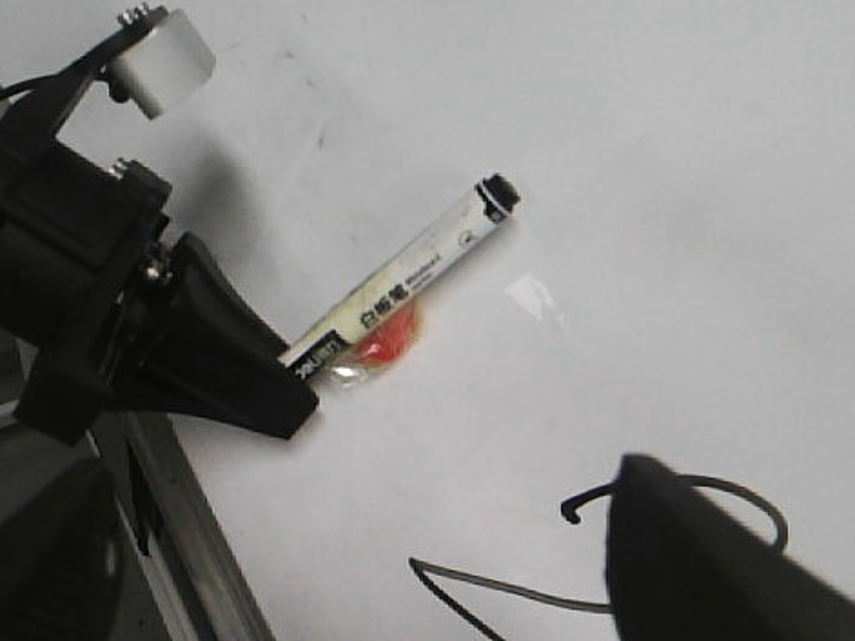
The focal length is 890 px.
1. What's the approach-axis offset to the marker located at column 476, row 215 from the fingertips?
7.7 in ahead.
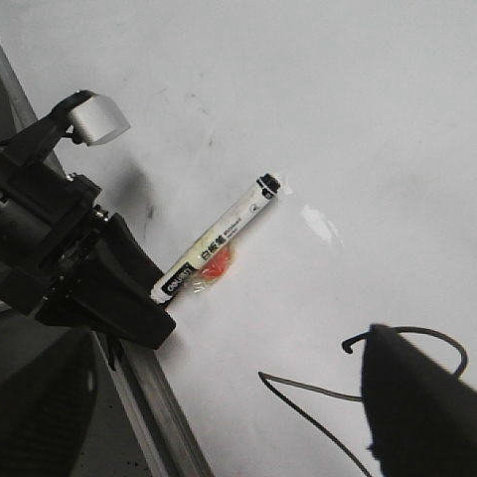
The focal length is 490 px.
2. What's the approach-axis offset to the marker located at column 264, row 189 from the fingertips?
7.7 in ahead.
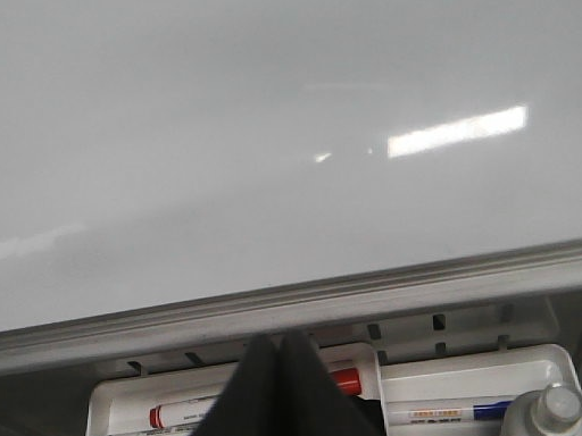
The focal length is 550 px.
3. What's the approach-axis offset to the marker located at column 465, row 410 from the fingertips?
7.5 in ahead.
